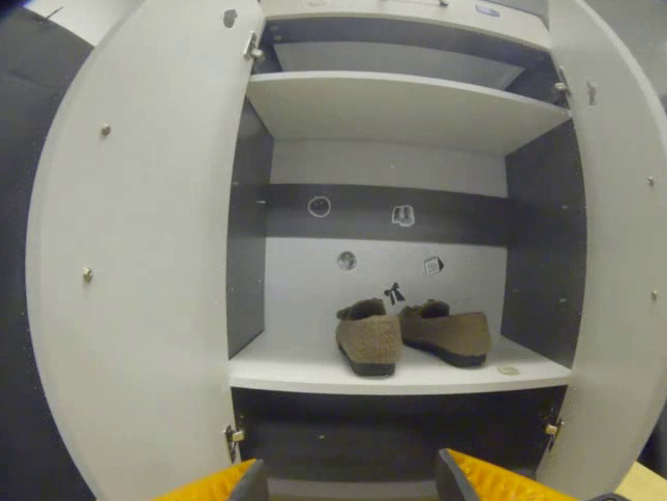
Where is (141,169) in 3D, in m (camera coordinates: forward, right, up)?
(0.210, -0.142, 0.074)

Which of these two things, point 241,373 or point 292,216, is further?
point 292,216

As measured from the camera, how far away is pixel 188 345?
0.962ft

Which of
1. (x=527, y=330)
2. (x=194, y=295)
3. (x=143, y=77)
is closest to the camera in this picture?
(x=143, y=77)

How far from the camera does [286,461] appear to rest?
48.2 centimetres

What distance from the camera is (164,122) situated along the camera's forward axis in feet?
0.763

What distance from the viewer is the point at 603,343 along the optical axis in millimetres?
311

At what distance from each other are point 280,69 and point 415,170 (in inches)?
14.87

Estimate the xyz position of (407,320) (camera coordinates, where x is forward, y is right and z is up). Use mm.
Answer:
(560, 132, -138)

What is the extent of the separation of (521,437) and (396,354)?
0.364 metres

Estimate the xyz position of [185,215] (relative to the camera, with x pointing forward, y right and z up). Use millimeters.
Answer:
(292, -140, 41)

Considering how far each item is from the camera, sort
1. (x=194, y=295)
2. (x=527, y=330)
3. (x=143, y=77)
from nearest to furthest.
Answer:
1. (x=143, y=77)
2. (x=194, y=295)
3. (x=527, y=330)

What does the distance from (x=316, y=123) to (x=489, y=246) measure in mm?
452

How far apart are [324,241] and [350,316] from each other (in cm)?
20.4

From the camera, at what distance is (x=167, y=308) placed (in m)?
0.255

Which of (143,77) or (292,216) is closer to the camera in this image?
(143,77)

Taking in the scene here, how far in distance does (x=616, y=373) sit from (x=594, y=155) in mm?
337

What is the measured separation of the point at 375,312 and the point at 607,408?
40.3cm

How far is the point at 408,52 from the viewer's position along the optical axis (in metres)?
0.582

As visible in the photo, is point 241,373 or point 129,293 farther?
point 241,373

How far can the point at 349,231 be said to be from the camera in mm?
666

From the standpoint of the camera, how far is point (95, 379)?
0.497ft

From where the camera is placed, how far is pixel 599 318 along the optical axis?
0.331 meters
